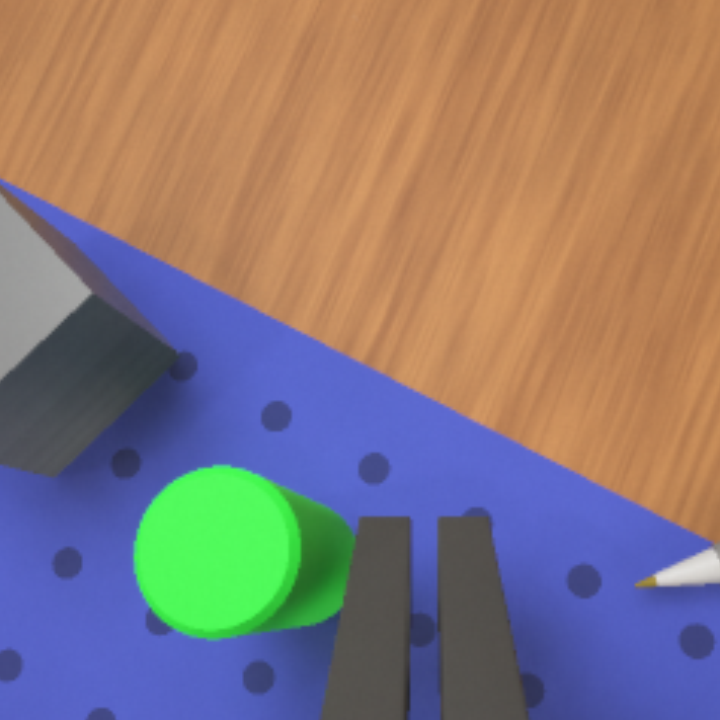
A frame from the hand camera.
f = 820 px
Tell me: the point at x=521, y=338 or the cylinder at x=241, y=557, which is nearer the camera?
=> the cylinder at x=241, y=557
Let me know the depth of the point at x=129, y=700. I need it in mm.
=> 168 mm
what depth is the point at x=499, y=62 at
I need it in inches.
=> 7.6 in
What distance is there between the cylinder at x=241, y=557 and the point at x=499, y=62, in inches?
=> 5.1 in
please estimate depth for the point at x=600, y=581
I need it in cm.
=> 15.6 cm
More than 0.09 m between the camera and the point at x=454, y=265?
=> yes
